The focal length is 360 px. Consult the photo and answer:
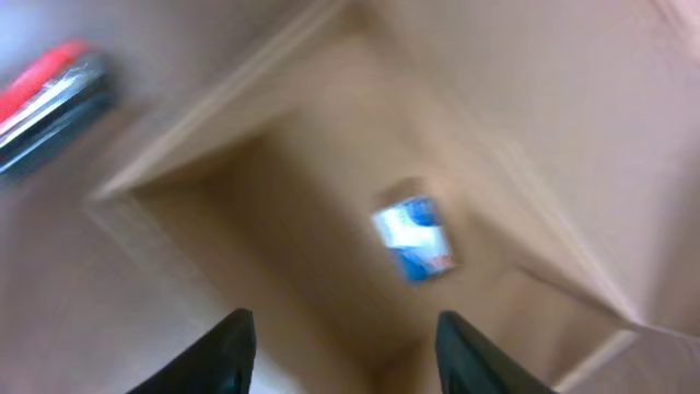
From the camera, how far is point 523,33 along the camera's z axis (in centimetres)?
23.8

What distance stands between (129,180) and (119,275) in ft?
0.454

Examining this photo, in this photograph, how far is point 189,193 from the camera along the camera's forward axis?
239mm

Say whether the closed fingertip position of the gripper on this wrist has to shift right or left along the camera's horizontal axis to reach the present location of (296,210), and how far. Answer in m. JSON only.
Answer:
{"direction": "left", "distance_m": 0.034}

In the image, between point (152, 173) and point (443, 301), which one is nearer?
point (152, 173)

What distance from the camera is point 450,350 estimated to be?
83mm

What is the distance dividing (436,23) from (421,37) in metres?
0.014

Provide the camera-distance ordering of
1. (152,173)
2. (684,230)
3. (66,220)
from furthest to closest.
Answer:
(66,220)
(684,230)
(152,173)

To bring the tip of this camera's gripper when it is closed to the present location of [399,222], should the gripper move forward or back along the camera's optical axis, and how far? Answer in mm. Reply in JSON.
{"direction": "forward", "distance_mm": 138}

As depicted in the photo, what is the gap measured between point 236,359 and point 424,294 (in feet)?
0.635

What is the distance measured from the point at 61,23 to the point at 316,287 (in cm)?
23.8

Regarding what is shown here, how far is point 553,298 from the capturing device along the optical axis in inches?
7.78

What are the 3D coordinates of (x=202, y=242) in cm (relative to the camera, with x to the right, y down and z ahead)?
(-9.8, 3.2, 24.2)

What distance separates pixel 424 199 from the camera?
23.4 centimetres

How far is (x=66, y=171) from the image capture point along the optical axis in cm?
23.3

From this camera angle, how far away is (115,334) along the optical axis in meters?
0.245

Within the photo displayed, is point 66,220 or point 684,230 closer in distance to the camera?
point 684,230

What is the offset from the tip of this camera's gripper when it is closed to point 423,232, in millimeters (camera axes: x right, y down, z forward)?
(50, -11, 137)

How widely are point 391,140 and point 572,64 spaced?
11.5cm

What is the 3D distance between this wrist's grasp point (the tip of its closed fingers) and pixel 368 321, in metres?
0.167

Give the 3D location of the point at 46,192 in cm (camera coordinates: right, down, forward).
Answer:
(-20.0, -0.2, 23.4)

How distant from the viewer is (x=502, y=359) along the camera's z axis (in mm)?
66

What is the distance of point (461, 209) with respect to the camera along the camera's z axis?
0.248 meters

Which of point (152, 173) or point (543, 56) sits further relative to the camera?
point (543, 56)

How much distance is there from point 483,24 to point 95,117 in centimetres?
26.3

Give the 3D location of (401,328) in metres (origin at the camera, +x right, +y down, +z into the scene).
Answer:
(0.040, 0.096, 0.254)

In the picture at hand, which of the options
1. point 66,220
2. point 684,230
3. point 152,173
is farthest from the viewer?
point 66,220
